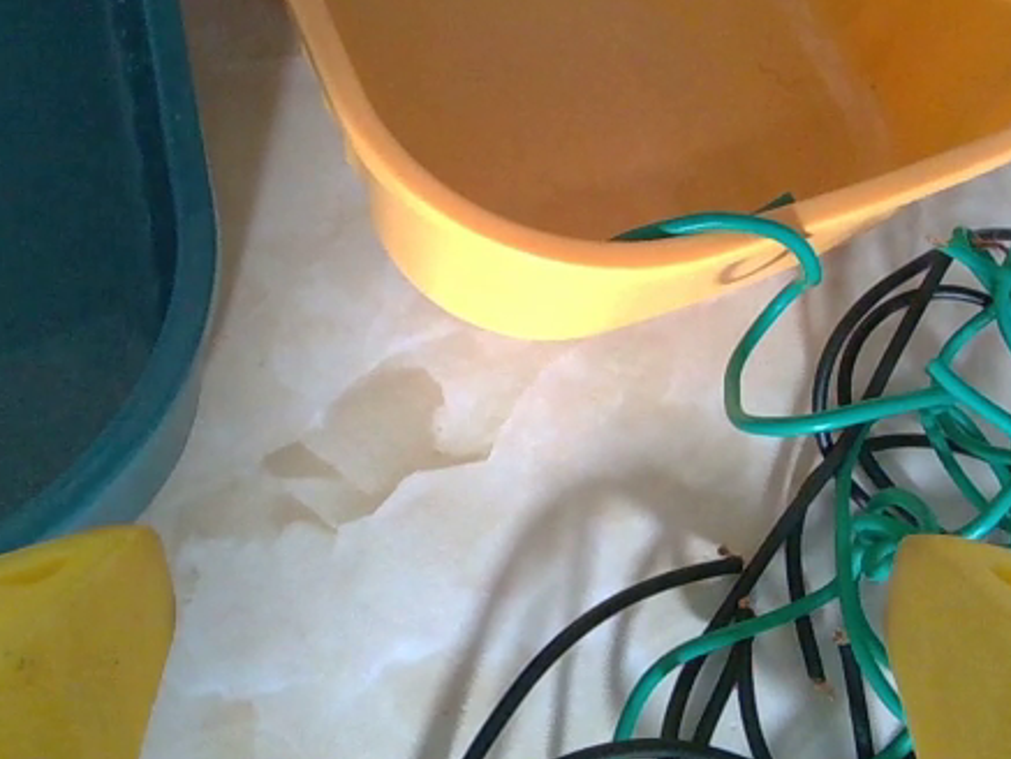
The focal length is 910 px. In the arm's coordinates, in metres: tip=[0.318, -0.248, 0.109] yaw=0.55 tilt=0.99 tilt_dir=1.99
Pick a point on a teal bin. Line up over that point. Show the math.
Teal bin: pixel (5, 204)
Where the gripper would land: (427, 661)
Offset right in the picture ~ -0.098 m
Offset up in the picture ~ 0.088 m
Picture right, in the arm's axes = (cos(yaw), sin(yaw)) = (cos(0.55), sin(0.55)) = (0.853, 0.523)
Picture up, in the arm's axes = (-sin(yaw), cos(yaw)) = (-0.523, 0.853)
Move = offset right * picture right + offset up * picture up = -0.098 * (0.853, 0.523) + 0.088 * (-0.523, 0.853) = (-0.130, 0.024) m
Target = tip + move = (0.318, -0.248) + (-0.130, 0.024) = (0.188, -0.224) m
Distance to move = sqrt((-0.130)**2 + 0.024**2) = 0.132 m
Lined up before the move (within 0.02 m)? 0.132 >= 0.02, so no
